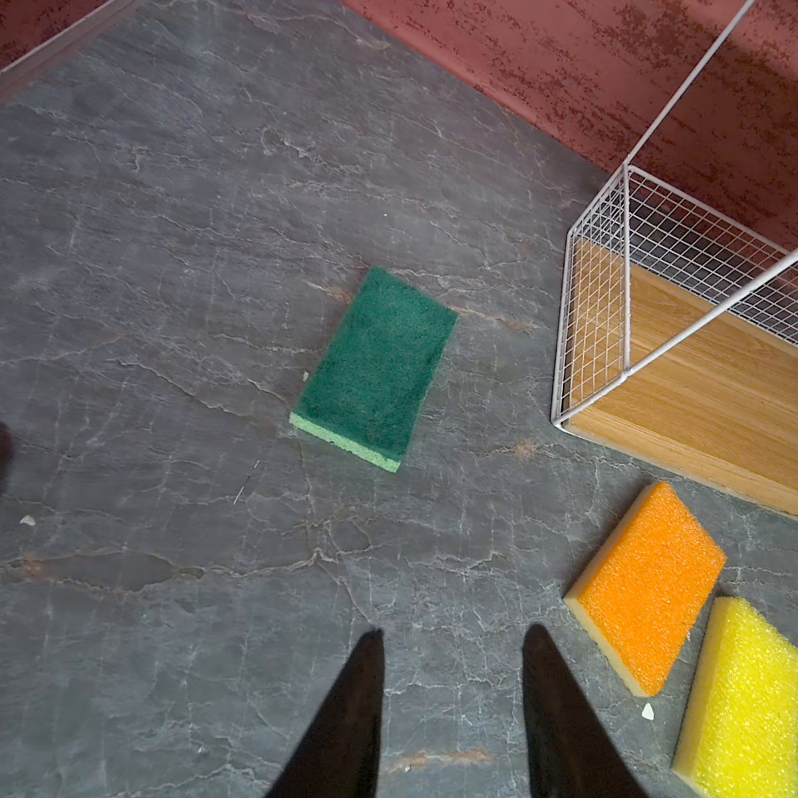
distance from fingertips to the dark green sponge: 202 millimeters
